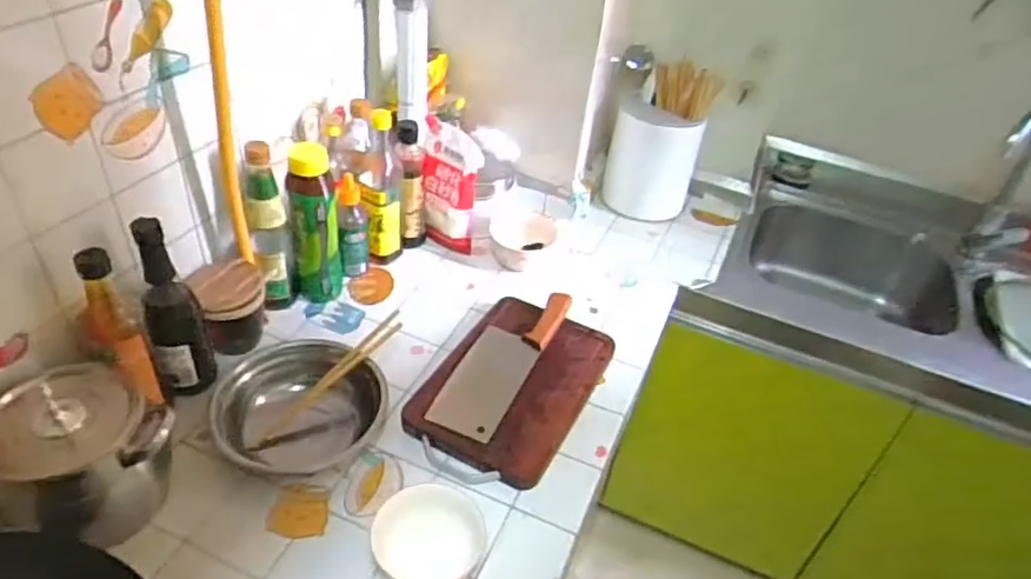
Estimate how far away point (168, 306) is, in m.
0.771
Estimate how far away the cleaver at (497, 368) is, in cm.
93.5
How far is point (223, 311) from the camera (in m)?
0.877
